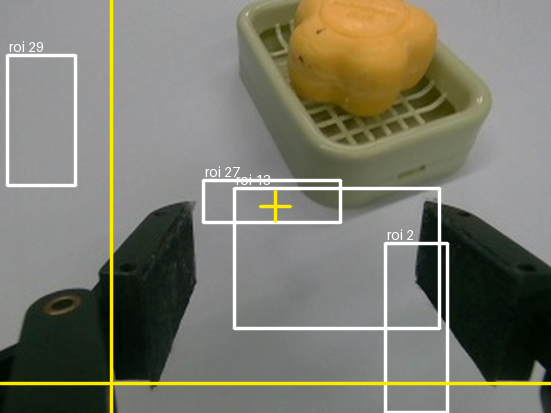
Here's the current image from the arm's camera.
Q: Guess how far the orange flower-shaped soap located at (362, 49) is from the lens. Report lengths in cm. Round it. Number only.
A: 15
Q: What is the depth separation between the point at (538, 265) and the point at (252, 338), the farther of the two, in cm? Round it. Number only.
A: 7
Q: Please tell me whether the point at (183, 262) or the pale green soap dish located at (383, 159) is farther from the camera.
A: pale green soap dish located at (383, 159)
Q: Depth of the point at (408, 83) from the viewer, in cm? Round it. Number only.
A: 17
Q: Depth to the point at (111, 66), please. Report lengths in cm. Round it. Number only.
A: 23
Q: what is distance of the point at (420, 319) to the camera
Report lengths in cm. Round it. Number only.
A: 14
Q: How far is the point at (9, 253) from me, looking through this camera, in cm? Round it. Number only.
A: 16
